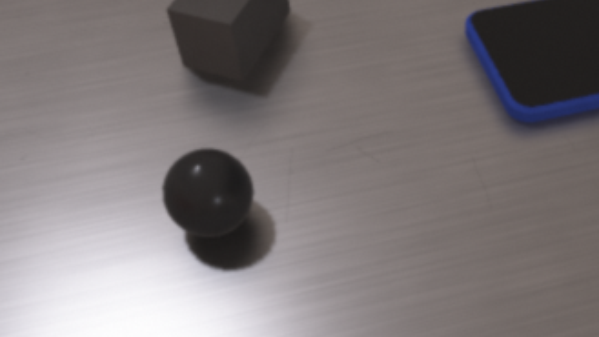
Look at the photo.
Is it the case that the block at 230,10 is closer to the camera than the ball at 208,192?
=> no
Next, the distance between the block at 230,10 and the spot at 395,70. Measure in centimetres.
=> 7.4 cm
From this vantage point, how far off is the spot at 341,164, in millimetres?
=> 285 mm
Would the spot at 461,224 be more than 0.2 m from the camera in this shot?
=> yes
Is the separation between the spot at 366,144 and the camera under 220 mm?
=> no
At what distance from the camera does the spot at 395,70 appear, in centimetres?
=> 31.7 cm
